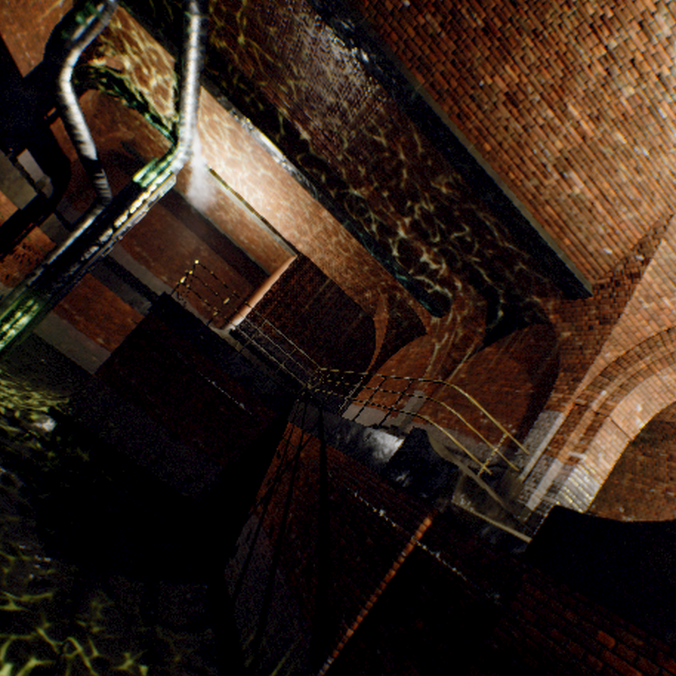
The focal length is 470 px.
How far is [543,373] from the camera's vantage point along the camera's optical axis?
1018 cm

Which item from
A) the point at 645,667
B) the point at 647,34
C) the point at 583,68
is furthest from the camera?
the point at 583,68

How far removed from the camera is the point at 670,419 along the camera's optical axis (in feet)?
35.5

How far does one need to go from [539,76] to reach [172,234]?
22.0 metres

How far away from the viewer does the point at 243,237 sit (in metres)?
21.0

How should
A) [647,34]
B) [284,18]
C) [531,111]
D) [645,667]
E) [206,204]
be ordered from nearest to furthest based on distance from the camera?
[645,667], [647,34], [531,111], [284,18], [206,204]

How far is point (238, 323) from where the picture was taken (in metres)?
16.9

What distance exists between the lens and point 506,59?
6.84 m

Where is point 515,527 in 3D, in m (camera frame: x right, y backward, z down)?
(2.48, -6.49, 2.67)

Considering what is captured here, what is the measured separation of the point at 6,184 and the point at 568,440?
1452cm

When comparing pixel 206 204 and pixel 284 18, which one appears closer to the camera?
pixel 284 18

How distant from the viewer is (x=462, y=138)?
8020 mm

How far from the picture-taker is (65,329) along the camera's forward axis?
70.7 ft

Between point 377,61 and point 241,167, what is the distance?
8648 mm

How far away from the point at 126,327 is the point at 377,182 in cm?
1591

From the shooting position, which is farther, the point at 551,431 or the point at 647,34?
the point at 551,431

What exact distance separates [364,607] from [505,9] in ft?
25.7

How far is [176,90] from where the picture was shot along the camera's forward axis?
1431cm

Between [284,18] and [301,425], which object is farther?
[301,425]

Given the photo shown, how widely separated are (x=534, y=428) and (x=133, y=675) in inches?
300

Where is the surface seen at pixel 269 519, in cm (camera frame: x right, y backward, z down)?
(-147, -994, 395)

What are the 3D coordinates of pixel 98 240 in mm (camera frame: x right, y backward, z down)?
(-7560, -15077, -3011)

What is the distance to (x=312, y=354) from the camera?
56.9 ft
